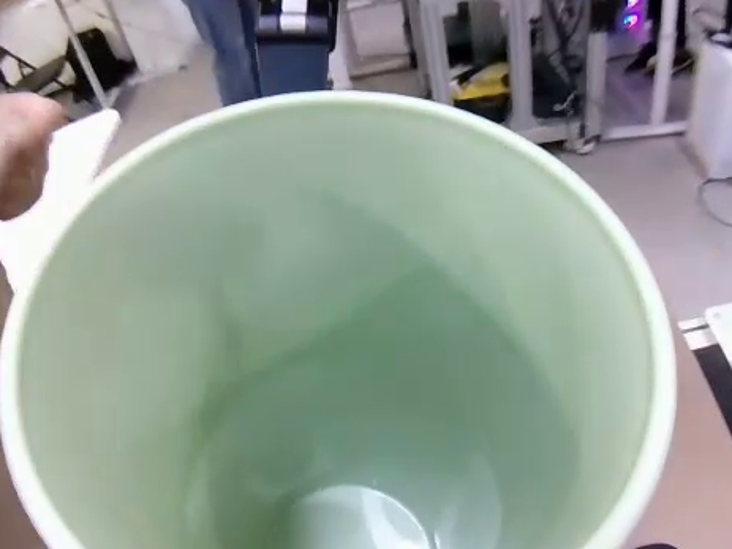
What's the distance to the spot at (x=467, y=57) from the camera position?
2.27 m
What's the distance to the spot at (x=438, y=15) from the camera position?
1.66 m
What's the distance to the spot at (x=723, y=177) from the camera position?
1.81 m
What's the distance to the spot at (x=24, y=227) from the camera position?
0.82 m
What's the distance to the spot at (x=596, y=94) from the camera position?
1.82 m
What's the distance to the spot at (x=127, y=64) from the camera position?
3.30 m
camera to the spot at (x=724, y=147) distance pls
1.69 m
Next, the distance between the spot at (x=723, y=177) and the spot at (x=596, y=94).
0.58 m
